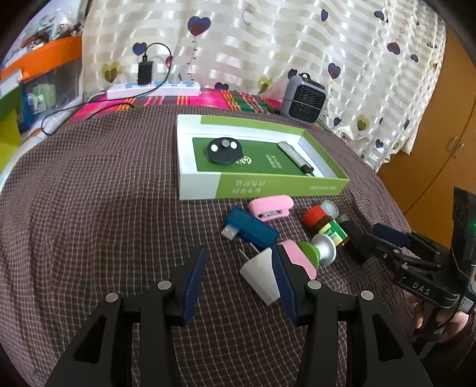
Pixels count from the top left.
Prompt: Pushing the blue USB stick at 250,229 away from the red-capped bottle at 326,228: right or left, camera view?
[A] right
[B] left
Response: B

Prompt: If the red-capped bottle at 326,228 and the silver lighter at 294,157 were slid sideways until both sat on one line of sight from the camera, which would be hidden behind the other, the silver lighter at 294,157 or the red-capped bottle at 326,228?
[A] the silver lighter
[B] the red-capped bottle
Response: A

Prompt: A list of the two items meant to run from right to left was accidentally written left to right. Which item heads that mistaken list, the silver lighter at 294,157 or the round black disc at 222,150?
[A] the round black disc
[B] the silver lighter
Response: A

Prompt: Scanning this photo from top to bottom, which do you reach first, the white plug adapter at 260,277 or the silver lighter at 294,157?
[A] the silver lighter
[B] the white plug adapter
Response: A

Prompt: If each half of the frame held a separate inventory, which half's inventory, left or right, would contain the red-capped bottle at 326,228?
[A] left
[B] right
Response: B

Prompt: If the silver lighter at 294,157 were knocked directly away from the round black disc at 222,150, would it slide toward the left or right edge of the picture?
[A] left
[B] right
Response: B

